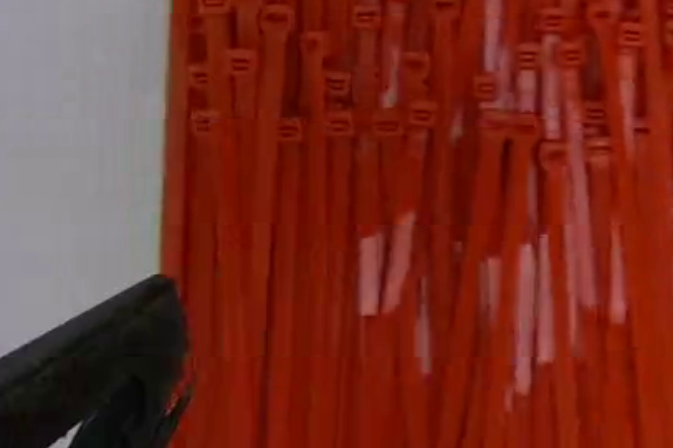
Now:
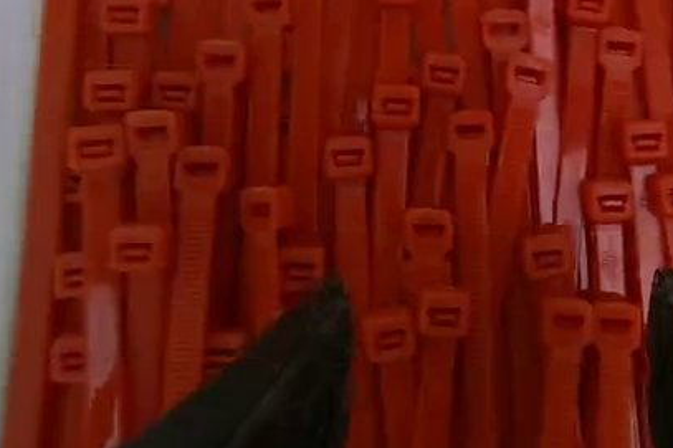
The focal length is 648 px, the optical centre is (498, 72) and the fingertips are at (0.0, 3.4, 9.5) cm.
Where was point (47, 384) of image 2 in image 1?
[189, 136]
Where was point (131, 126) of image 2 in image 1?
out of view
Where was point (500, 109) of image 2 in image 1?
out of view
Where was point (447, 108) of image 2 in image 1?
out of view
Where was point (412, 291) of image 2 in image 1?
[403, 99]
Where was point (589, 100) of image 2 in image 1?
out of view
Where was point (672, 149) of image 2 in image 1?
[570, 26]
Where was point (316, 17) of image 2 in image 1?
out of view
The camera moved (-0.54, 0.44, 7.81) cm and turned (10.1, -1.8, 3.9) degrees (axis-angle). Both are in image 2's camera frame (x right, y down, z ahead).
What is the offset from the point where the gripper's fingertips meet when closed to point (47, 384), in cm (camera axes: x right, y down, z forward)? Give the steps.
In image 1: (189, 136)
Lens distortion: small
Corrected for the turn = (189, 136) rotated by (-10.1, 1.8, -3.9) degrees = (212, 274)
Disparity in x = 212 - 47 = 165 px
Pixels from centre = 212 - 498 = -286 px
Depth = (focal length × move right - pixels from centre × move ahead) / disparity = (648 × (-0.54) - (-286) × 7.81) / 165 = (-349.92 - (-2233.66)) / 165 = 1883.74 / 165 = 11.4 cm
Right of the camera ≈ -8.1 cm
Down from the camera ≈ 5.6 cm
From the fingertips = (right, down, depth) - fingertips = (-8.1, 5.6, 11.4) - (0.0, 3.4, 9.5) = (-8.1, 2.2, 1.9) cm
Between the fingers? no
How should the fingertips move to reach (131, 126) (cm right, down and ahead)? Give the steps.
In image 1: out of view, so can't triangulate
Depth by eye ≈ 12.0 cm
Right of the camera = (x - centre x) × depth / focal length = (131 - 498) × 12.0 / 648 = -6.8 cm
Down from the camera = (y - centre y) × depth / focal length = (126 - 72) × 12.0 / 648 = 1.0 cm
From the fingertips = (right, down, depth) - fingertips = (-6.8, 1.0, 12.0) - (0.0, 3.4, 9.5) = (-6.8, -2.4, 2.5) cm
Between the fingers? no
